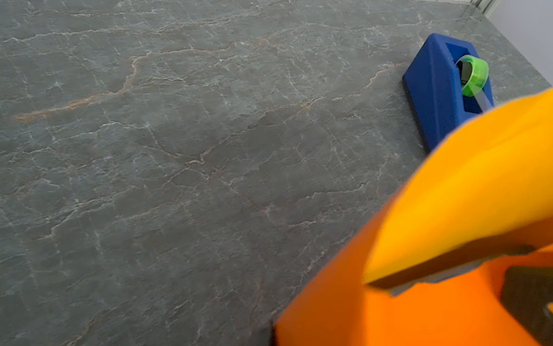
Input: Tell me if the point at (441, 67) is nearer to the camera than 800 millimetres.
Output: yes
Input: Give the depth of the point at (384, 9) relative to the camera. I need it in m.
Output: 0.503 metres
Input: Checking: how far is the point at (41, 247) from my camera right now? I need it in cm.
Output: 22.4 centimetres
